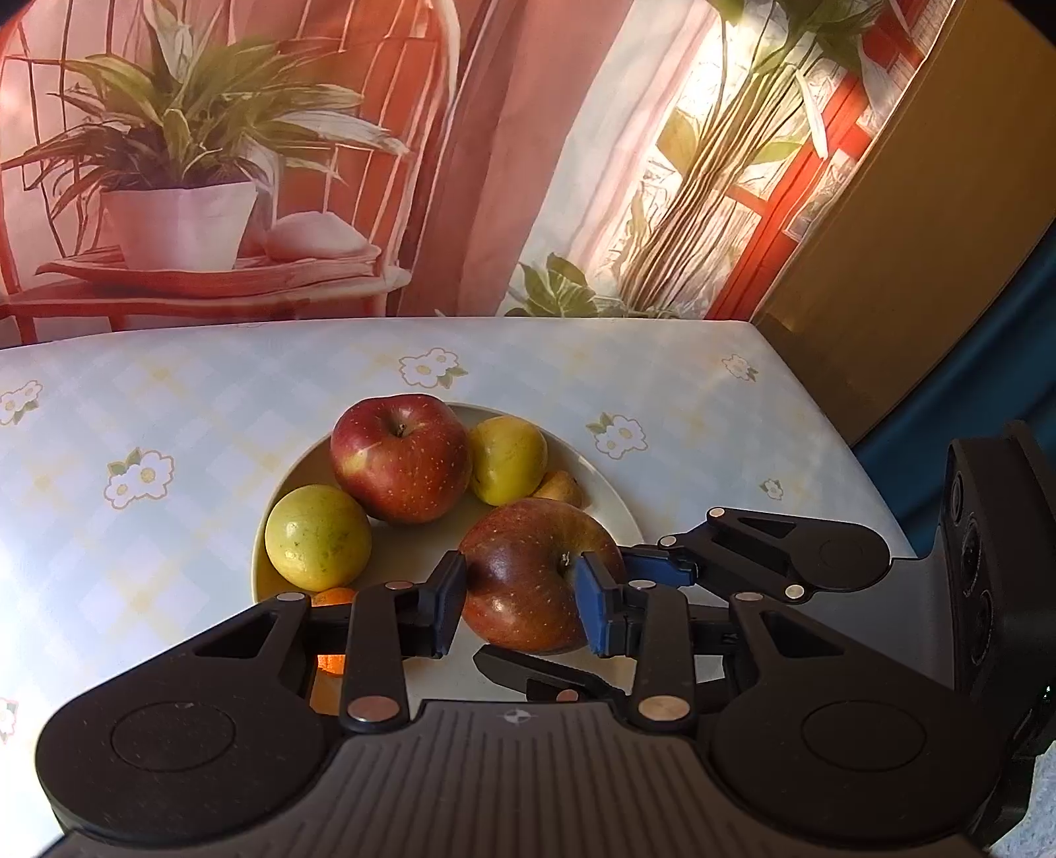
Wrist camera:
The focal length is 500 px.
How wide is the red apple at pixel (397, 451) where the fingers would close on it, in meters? About 0.06 meters
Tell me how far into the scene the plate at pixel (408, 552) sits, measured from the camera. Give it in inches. About 9 inches
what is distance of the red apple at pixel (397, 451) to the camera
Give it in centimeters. About 21 centimeters
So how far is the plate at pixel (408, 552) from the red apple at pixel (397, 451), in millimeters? About 59 millimeters
